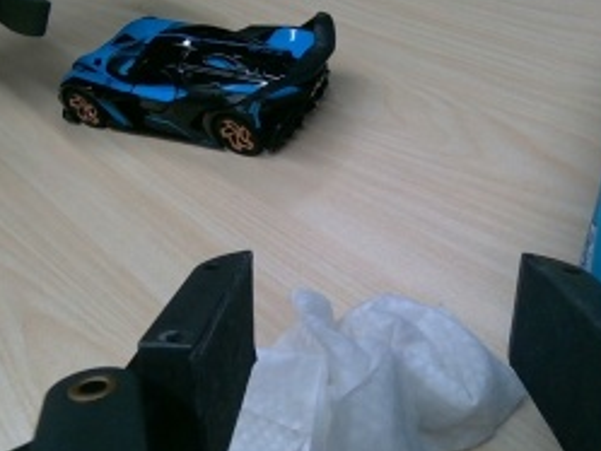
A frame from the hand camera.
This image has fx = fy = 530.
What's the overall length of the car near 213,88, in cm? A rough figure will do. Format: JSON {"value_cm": 13}
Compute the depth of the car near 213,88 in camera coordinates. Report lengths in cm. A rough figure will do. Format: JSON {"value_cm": 23}
